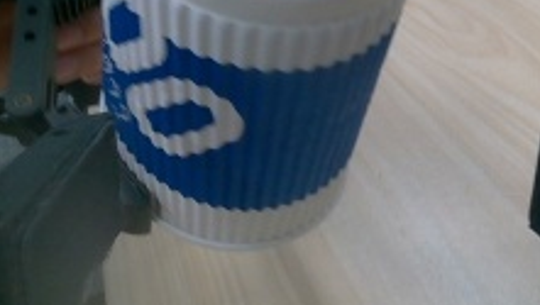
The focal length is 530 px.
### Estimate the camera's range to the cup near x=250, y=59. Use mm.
96 millimeters.

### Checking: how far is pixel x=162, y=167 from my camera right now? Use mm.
126 millimeters.

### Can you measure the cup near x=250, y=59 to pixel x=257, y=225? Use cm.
5.4 centimeters.

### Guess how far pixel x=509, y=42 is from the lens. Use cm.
31.3 centimeters.

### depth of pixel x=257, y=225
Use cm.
13.7 centimeters.

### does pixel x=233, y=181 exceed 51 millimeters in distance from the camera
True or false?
True.

